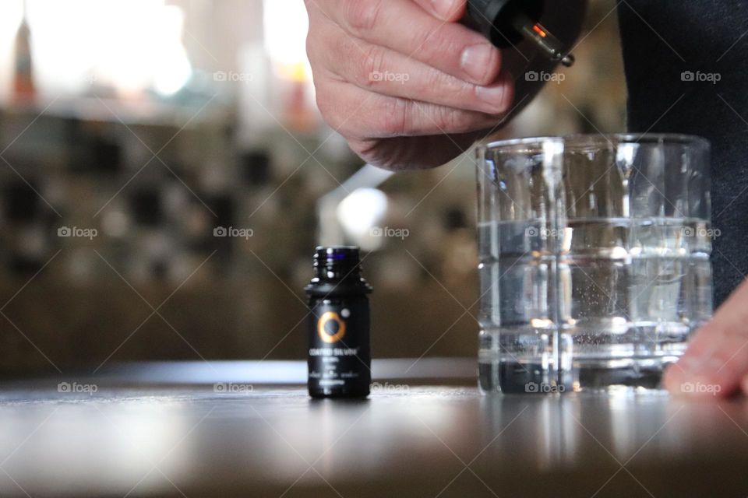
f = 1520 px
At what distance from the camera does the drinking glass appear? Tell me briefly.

Close to 22.4 inches.

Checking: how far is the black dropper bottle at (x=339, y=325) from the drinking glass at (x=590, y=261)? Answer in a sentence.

My estimate is 3.8 inches.

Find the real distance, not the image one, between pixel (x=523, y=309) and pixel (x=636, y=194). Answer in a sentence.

My estimate is 2.4 inches.

